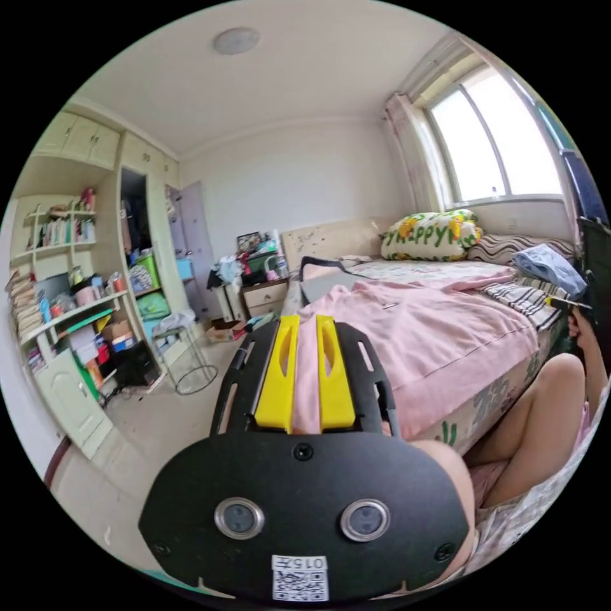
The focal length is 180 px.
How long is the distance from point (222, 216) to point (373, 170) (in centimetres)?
251.1

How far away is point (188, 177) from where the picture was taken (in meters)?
2.119

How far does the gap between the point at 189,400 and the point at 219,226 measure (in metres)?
2.463

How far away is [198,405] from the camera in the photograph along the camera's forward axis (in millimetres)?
1061

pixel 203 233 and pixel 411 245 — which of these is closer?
pixel 411 245

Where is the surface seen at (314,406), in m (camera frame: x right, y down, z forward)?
(0.010, 0.158, 0.272)

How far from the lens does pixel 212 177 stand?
216.3cm

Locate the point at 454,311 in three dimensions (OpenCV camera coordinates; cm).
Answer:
(44.0, 0.1, 42.7)

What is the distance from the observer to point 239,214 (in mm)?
2394

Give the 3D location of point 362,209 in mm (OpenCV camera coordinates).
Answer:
(838, -1565, 2403)

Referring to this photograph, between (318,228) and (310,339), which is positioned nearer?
(310,339)

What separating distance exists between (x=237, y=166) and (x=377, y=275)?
2.735 meters

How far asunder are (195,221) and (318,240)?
2.049 metres

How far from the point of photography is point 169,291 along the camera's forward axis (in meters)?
1.887

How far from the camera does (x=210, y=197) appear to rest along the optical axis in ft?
7.454

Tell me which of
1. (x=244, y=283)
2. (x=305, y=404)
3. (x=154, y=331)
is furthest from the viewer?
(x=244, y=283)

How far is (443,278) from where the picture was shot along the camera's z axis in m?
0.841

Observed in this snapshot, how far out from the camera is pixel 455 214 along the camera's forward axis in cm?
120.2

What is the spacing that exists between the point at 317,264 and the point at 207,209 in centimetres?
208.6

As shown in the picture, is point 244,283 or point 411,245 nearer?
point 411,245

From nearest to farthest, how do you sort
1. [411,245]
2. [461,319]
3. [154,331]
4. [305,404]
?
[305,404], [461,319], [154,331], [411,245]

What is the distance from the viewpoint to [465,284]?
0.568 metres

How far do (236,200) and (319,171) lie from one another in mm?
1355
